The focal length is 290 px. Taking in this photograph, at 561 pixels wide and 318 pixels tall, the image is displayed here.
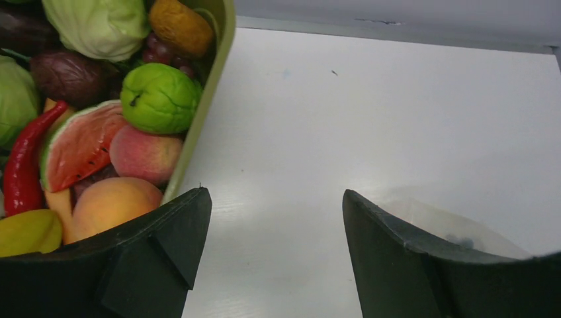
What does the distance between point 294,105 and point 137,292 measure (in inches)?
15.48

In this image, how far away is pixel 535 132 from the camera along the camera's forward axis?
0.581m

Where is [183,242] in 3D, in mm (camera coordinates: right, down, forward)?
(-40, 32, 112)

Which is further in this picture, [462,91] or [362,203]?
[462,91]

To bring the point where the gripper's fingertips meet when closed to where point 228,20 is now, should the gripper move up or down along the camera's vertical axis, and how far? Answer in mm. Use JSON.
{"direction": "up", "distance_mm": 143}

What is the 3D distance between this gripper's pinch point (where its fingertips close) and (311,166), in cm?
28.8

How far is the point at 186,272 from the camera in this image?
0.381 ft

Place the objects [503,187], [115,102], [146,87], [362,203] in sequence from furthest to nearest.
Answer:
[503,187] → [115,102] → [146,87] → [362,203]

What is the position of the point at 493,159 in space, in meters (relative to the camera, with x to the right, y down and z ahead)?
(0.395, -0.006, 0.535)

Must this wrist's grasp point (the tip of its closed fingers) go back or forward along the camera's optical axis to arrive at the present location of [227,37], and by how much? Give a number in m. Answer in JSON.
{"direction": "forward", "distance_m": 0.102}

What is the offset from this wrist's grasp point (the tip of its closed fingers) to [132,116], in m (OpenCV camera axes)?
(-0.129, -0.057, 0.101)

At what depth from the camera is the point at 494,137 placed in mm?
547

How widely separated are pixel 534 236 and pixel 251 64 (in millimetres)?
591

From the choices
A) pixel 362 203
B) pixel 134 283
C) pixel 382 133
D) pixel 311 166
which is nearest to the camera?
pixel 134 283

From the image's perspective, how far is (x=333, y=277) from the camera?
1.335 ft

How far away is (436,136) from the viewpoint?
1.672ft

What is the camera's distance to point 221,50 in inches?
9.76

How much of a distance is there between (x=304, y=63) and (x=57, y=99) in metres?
0.333

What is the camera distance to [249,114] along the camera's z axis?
423 millimetres

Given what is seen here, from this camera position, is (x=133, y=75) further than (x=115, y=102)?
No

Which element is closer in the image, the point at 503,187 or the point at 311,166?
the point at 311,166

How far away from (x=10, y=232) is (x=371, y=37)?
0.554 m

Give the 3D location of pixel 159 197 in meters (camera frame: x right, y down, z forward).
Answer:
(-0.116, 0.033, 0.264)

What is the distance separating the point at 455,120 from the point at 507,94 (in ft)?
0.529

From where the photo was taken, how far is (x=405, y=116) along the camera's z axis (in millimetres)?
501

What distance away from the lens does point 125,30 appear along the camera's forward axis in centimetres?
27.6

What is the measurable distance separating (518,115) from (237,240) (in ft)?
1.996
